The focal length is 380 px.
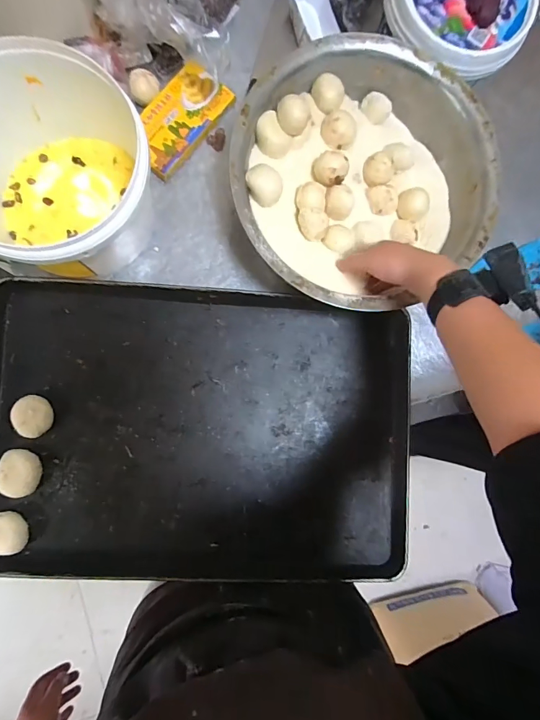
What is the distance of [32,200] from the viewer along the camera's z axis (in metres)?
0.54

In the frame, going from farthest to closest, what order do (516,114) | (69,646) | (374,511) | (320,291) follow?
1. (69,646)
2. (516,114)
3. (374,511)
4. (320,291)

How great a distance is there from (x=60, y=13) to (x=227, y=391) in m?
0.54

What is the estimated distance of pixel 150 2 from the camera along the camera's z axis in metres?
0.47

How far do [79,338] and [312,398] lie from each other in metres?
0.36

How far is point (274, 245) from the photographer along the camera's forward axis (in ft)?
1.93

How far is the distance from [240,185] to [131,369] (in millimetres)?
298

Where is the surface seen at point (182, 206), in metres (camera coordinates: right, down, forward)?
(-0.134, -0.233, 0.579)

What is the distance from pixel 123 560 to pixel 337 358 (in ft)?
1.39

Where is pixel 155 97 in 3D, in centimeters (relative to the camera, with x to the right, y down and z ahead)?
(-17.0, -38.6, 56.4)

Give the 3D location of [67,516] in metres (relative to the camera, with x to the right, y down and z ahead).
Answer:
(-0.286, 0.221, 0.517)

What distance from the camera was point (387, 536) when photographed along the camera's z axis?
552 mm

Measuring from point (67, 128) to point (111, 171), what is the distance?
0.08m

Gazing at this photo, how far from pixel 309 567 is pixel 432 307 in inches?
15.41

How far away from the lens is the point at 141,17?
0.49m

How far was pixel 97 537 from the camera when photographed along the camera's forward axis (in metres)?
0.52

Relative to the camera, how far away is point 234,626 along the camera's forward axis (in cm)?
39.4

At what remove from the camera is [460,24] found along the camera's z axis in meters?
0.54

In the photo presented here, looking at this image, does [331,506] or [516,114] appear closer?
[331,506]

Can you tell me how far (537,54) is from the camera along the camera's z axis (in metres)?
0.67

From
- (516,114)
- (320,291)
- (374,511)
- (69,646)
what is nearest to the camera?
(320,291)

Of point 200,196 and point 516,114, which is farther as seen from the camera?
point 516,114

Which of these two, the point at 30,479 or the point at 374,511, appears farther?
the point at 374,511
